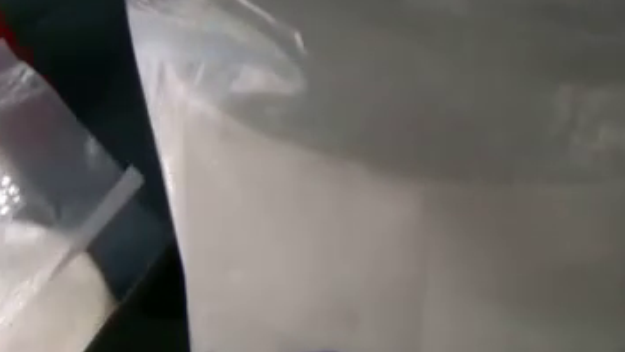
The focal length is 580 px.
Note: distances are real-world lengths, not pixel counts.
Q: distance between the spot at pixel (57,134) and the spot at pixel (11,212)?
around 1.7 in

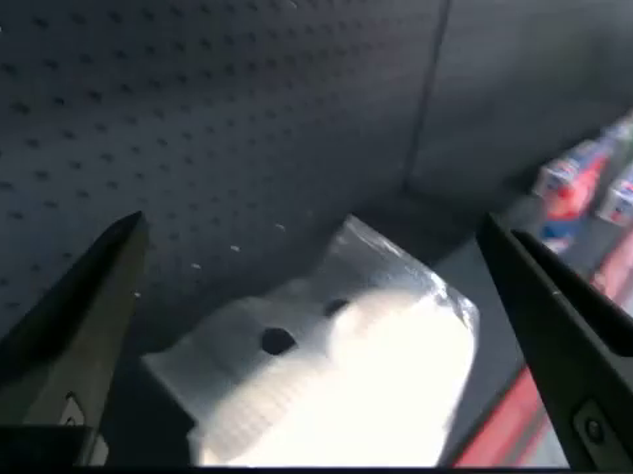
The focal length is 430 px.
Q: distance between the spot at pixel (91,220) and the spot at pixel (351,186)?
around 13.6 in

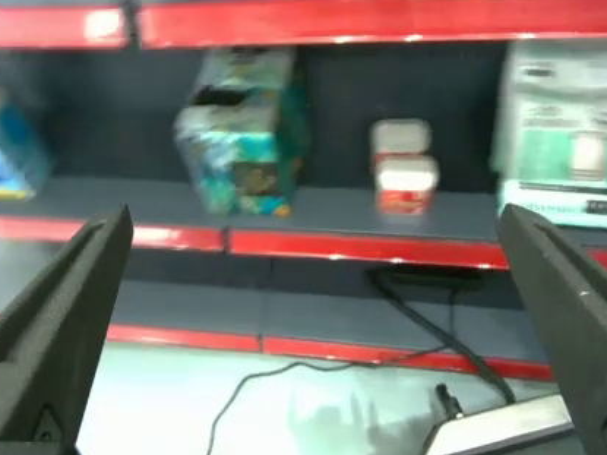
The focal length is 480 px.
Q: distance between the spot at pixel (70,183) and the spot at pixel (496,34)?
around 28.0 in

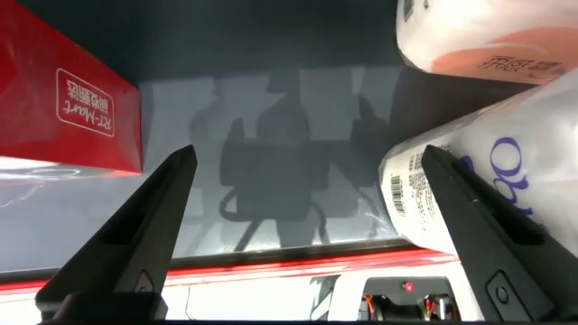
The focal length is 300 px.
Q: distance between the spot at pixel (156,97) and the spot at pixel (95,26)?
around 3.0 in

